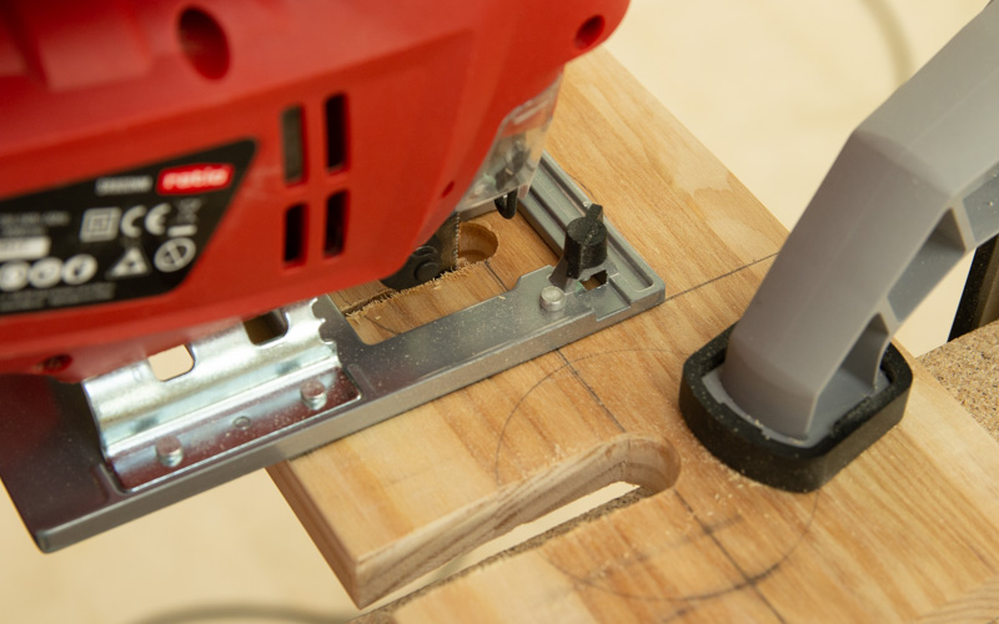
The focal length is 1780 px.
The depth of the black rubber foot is 41 centimeters.
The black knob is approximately 1 centimeter in width.
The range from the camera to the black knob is 44 centimeters.
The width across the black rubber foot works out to 4 centimeters.
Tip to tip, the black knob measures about 2 centimeters.
